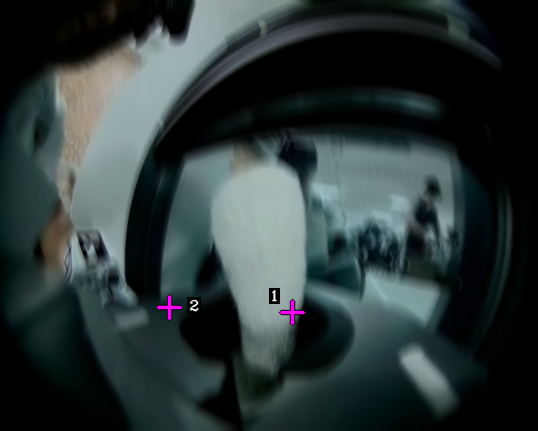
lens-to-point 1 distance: 2in
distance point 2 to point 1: 2in
